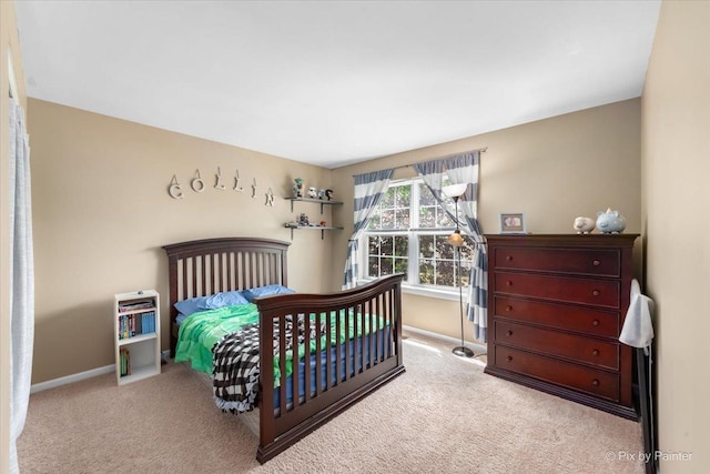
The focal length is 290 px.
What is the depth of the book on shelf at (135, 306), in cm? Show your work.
Edge pixels: (118, 307), (155, 303)
True span ~ 35.8 cm
Span in pixels = sqrt((155 - 118)**2 + (307 - 303)**2) = 37 px
Depth = focal length * true span / span in pixels = 290 * 35.8 / 37 = 280.6 cm
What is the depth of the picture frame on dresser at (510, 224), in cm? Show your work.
Edge pixels: (499, 223), (524, 223)
True span ~ 23.0 cm
Span in pixels = 524 - 499 = 25 px
Depth = focal length * true span / span in pixels = 290 * 23.0 / 25 = 266.8 cm
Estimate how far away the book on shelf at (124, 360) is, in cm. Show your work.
Edge pixels: (124, 347), (124, 376)
True span ~ 27.0 cm
Span in pixels = 376 - 347 = 29 px
Depth = focal length * true span / span in pixels = 290 * 27.0 / 29 = 270.0 cm
